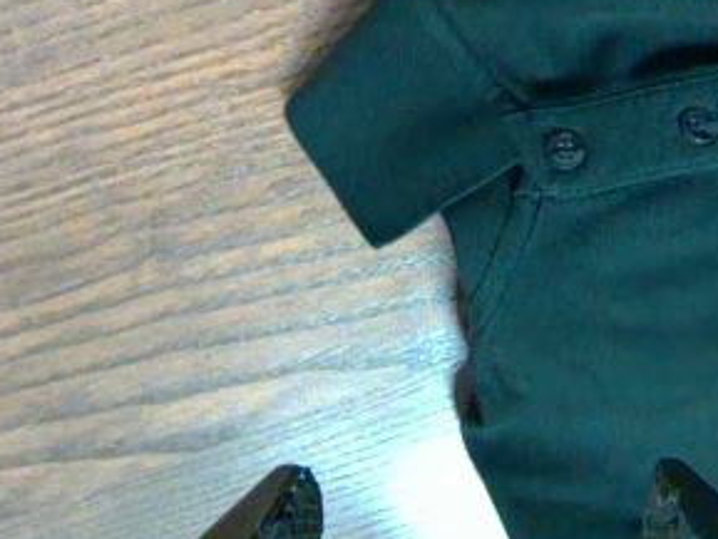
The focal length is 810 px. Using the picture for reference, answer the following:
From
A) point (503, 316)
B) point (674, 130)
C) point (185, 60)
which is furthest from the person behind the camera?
point (185, 60)

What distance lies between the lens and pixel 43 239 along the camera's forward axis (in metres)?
0.293

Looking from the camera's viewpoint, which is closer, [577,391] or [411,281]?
[577,391]

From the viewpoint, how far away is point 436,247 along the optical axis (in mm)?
284

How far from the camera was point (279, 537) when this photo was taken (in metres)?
0.084

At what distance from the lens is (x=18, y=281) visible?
0.971ft

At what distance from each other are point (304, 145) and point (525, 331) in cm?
9.3

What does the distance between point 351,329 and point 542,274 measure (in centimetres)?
7.8

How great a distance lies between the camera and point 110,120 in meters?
0.284

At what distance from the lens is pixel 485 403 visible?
26.5 cm

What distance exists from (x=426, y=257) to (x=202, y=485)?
0.115 meters

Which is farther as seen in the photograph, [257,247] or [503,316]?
[257,247]

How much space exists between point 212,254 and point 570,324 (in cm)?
12.5

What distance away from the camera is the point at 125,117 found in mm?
284

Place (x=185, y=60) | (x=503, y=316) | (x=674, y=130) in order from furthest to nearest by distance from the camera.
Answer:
(x=185, y=60), (x=503, y=316), (x=674, y=130)

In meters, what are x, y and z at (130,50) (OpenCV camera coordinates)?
(-0.076, -0.074, 0.279)

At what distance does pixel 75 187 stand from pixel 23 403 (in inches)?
3.12

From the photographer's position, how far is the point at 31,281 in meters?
0.296

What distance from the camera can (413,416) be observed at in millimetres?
295

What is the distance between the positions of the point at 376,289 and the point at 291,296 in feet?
0.097

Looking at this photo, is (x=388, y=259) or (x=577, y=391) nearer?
(x=577, y=391)

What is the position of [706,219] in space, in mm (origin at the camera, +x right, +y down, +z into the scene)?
(107, -15, 237)

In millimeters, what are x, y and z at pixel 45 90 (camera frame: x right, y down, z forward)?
(-105, -61, 284)
